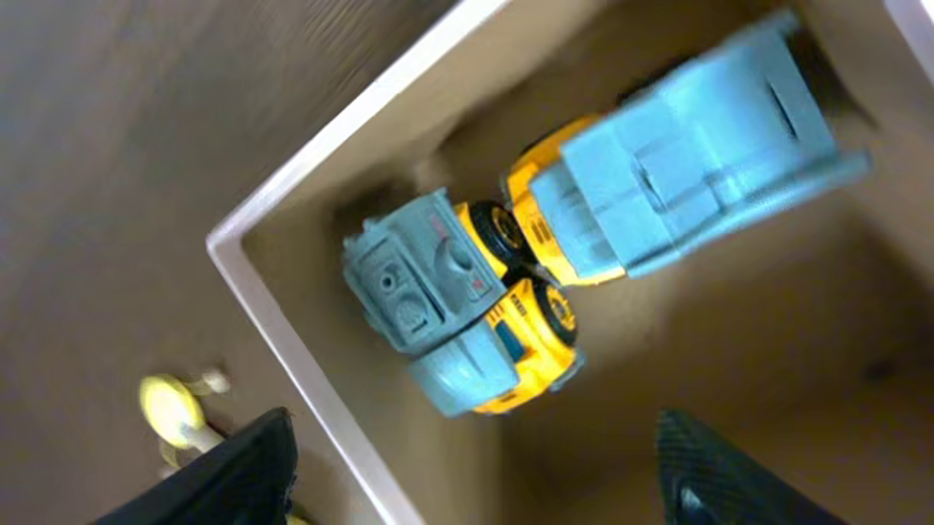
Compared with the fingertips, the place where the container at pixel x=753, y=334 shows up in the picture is higher.
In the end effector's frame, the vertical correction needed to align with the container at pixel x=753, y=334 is 4cm down.
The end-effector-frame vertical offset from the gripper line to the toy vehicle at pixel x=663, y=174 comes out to 4cm up.
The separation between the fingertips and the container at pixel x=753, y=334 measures 17cm.
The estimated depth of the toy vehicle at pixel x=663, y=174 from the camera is 13cm.
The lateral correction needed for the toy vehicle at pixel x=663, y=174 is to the right.
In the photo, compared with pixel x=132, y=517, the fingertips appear higher.
